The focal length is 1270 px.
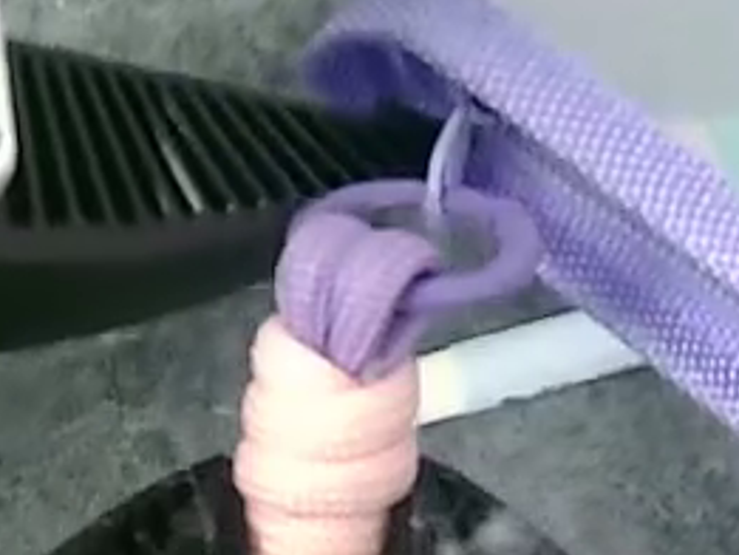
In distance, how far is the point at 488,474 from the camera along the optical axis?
0.705 feet

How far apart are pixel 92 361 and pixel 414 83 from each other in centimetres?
9.7

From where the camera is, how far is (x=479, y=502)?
0.400 feet

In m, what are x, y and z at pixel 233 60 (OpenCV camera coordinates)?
(-0.024, -0.038, 0.227)

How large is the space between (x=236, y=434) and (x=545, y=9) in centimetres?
9.3

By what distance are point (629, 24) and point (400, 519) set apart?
13.3cm

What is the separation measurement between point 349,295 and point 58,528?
4.73 inches

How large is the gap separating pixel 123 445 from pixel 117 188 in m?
0.11

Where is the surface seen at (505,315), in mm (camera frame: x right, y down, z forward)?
(23, 7, 218)

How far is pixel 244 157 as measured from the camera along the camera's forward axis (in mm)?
128

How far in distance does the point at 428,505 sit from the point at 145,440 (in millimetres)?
104

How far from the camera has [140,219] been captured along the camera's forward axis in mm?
117

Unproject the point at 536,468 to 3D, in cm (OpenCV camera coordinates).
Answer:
(2.8, 3.2, 21.5)

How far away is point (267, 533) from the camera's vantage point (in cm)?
12.3

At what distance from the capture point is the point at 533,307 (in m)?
0.22

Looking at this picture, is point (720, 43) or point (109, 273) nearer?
point (109, 273)

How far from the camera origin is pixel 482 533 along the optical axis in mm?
117

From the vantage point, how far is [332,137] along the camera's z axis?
13.7 cm

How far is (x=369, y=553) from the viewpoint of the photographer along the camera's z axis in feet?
0.41

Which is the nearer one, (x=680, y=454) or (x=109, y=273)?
(x=109, y=273)
